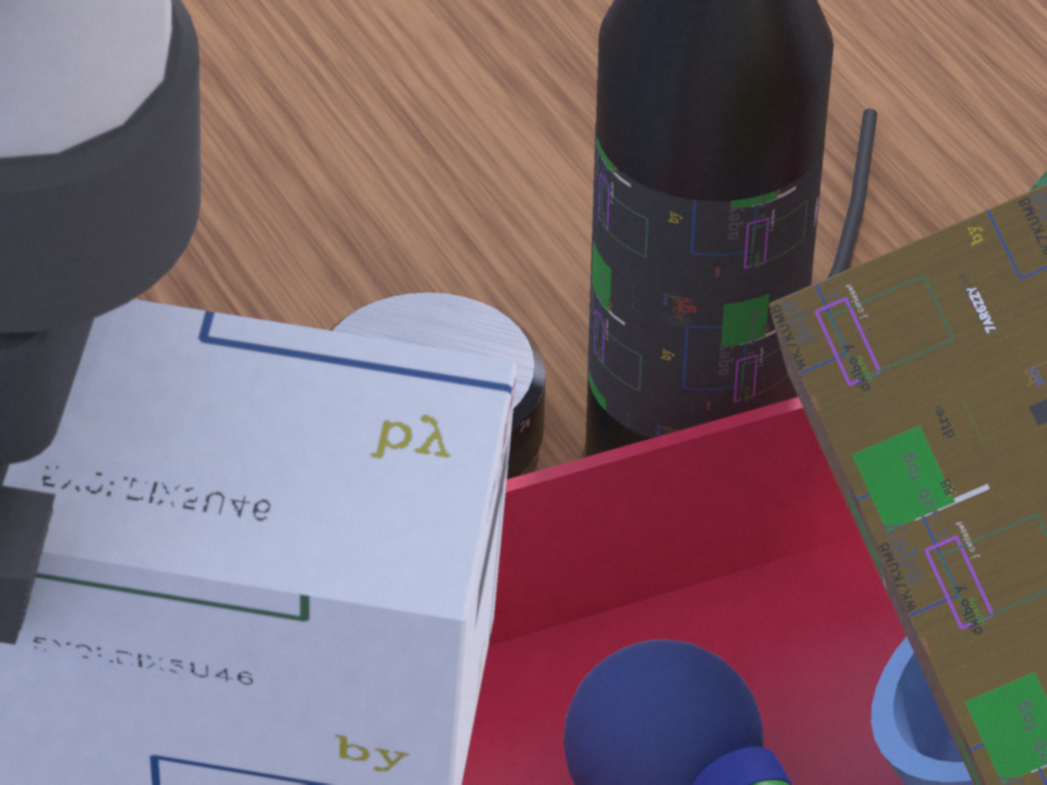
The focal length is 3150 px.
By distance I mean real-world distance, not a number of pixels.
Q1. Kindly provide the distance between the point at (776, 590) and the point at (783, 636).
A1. 21 mm

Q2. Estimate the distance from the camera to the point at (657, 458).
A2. 1041 mm

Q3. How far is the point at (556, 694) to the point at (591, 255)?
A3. 150 mm

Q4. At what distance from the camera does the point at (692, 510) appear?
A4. 1066 mm

